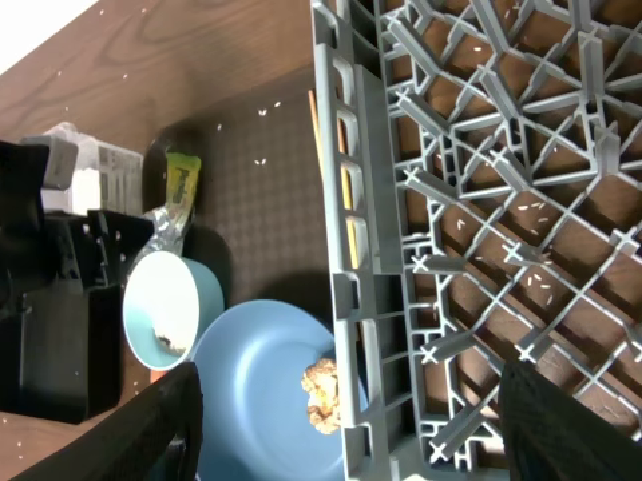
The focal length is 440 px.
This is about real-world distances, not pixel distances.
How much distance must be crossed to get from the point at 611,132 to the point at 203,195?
0.399 metres

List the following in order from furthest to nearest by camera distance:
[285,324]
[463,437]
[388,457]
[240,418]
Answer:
1. [240,418]
2. [285,324]
3. [388,457]
4. [463,437]

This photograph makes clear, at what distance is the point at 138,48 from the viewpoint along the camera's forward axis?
0.599 metres

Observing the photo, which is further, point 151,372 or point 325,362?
point 151,372

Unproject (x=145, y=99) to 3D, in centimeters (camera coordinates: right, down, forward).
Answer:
(-22.7, -18.3, 57.9)

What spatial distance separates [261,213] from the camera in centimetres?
44.4

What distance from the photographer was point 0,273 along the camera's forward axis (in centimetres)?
33.2

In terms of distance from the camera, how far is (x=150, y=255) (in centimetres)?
46.2

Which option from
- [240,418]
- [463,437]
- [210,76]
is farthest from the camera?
[210,76]

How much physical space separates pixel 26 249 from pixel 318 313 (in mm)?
237

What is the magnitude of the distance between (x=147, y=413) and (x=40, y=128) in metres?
0.812

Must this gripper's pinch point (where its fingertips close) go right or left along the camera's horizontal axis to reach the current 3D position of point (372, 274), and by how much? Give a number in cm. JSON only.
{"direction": "right", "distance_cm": 2.9}

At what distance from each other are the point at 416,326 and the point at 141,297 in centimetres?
31.0

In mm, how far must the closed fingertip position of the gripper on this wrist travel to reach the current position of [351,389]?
181

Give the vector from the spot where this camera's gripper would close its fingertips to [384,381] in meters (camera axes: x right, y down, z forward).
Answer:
(0.038, 0.065, 0.209)

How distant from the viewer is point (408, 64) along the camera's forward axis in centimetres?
35.6

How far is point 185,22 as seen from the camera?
1.790ft

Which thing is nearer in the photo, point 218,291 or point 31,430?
point 218,291

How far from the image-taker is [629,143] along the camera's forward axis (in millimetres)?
259

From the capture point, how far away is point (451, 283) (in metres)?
0.327

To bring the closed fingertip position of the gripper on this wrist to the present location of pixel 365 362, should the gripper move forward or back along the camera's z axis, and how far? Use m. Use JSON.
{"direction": "forward", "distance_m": 0.202}

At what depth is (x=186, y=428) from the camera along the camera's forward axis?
0.312 ft

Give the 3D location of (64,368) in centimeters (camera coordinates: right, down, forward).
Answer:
(-35.7, 17.9, 63.3)

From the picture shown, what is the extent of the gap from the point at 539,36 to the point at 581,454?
12.54 inches

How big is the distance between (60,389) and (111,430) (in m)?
0.675

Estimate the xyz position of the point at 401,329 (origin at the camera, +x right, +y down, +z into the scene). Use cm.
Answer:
(6.4, 7.0, 33.6)

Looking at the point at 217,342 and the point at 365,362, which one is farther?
the point at 217,342
